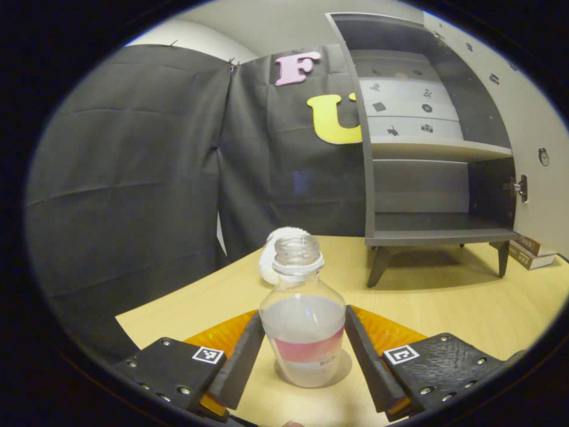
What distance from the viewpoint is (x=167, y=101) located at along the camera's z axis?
65.8 cm

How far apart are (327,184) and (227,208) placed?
0.57 meters

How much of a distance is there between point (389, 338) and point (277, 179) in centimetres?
87.0

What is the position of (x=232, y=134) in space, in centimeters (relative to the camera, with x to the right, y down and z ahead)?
(-30.4, -50.0, 95.2)

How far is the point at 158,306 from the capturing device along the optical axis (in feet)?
1.03

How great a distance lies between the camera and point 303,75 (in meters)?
0.80

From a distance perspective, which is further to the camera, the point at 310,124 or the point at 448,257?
the point at 310,124

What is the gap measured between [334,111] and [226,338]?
922 millimetres

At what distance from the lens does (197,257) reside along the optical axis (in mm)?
882

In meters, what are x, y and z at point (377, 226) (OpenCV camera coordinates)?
(0.216, 0.034, 0.403)

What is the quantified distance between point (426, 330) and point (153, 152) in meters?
1.09

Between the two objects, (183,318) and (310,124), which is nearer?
(183,318)

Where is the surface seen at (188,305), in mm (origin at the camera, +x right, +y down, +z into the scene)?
(-220, 226, 336)

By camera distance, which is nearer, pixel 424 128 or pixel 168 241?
pixel 424 128

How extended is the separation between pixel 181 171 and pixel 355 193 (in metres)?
0.82

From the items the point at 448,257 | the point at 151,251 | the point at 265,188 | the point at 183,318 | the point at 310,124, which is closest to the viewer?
the point at 183,318

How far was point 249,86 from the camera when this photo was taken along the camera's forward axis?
917 millimetres

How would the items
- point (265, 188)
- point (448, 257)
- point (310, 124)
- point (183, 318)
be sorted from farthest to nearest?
point (265, 188)
point (310, 124)
point (448, 257)
point (183, 318)

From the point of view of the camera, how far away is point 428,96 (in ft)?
1.35

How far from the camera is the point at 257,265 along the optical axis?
0.56 metres

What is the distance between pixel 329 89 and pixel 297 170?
53.2cm

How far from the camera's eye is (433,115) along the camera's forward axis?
0.42m

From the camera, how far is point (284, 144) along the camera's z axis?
2.765 ft
